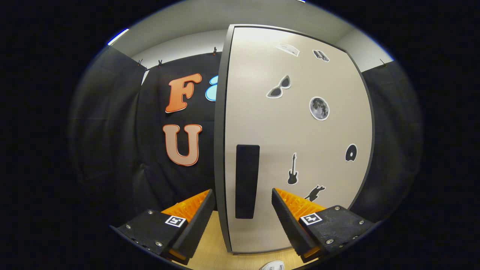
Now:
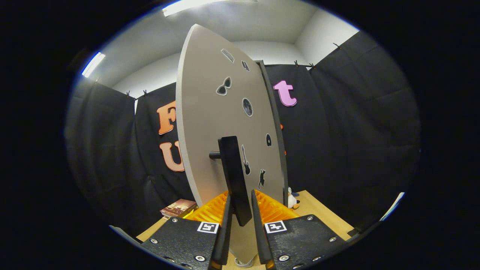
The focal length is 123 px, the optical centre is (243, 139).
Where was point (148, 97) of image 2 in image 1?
[162, 68]
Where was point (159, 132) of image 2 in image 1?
[167, 110]
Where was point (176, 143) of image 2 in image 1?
[187, 129]
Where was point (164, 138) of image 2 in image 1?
[170, 119]
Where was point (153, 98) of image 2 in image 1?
[168, 69]
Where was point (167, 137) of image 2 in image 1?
[175, 117]
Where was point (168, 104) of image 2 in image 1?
[185, 76]
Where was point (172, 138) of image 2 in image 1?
[182, 120]
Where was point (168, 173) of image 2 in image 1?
[168, 164]
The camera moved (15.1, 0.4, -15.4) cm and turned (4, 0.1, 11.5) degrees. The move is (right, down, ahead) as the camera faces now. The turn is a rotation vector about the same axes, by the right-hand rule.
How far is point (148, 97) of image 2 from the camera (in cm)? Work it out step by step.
Match in image 1: (162, 68)
Lens distortion: too large to triangulate
Estimated depth ≈ 85.1 cm
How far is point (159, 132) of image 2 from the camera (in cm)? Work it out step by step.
Match in image 1: (167, 110)
Lens distortion: too large to triangulate
Estimated depth ≈ 83.7 cm
